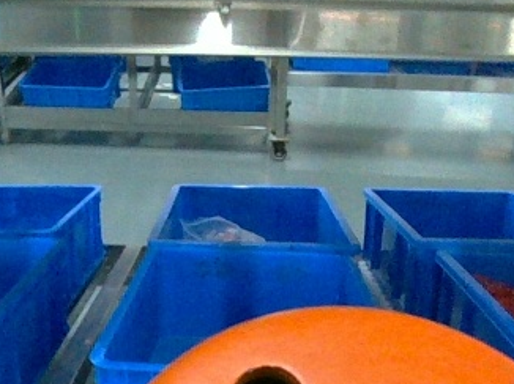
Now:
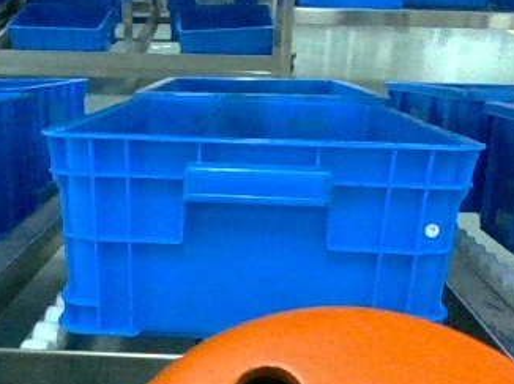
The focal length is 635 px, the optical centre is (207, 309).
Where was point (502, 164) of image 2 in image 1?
[452, 306]
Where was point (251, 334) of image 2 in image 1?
on the gripper
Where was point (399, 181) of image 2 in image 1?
out of view
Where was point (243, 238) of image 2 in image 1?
out of view
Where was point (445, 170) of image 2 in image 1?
out of view
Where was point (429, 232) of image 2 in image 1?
out of view
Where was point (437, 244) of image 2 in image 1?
out of view
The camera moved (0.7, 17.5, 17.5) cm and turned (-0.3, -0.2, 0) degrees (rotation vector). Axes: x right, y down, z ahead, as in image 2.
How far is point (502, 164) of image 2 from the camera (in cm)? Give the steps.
Same point in image 1: (452, 306)
Lens distortion: small
With the camera's turn undone = (452, 306) rotated by (0.3, 0.2, 0) degrees = (455, 303)
Disparity in y = 303 - 164 = 139 px
Pixels from centre = 303 - 309 = -6 px
Depth = (focal length * move down - pixels from centre * move ahead) / disparity = (635 * 17.5 - (-6) * 17.5) / 139 = (11112.5 - (-105)) / 139 = 11217.5 / 139 = 80.7 cm
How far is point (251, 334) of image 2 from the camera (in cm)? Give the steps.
Same point in image 1: it moves with the camera, so can't triangulate
Depth by eye ≈ 8.7 cm
